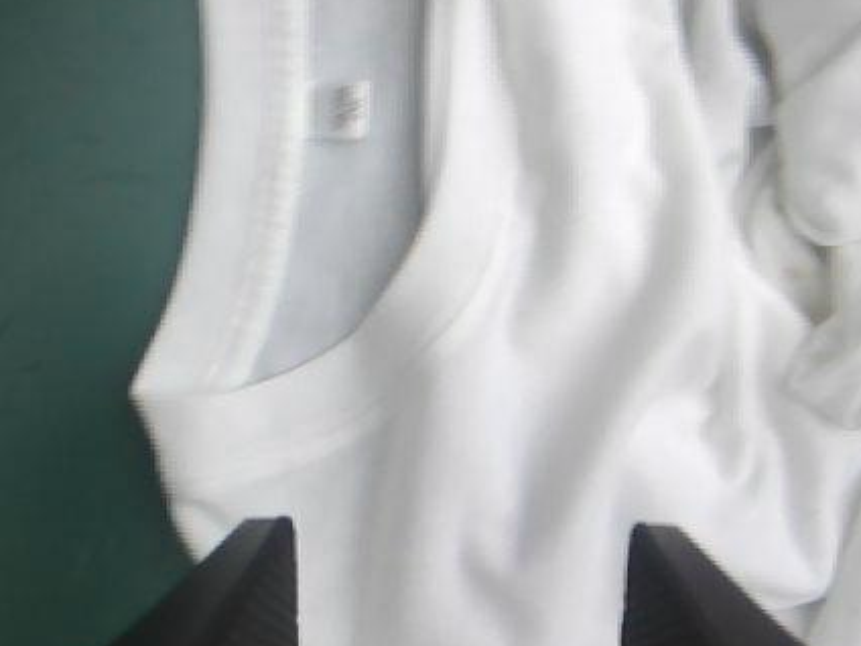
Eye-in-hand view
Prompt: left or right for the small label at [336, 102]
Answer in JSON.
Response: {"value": "left"}

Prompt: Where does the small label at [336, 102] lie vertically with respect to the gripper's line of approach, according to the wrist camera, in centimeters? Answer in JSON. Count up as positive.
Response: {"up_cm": 3.7}

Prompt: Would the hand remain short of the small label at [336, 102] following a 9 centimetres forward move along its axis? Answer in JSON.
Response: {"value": true}

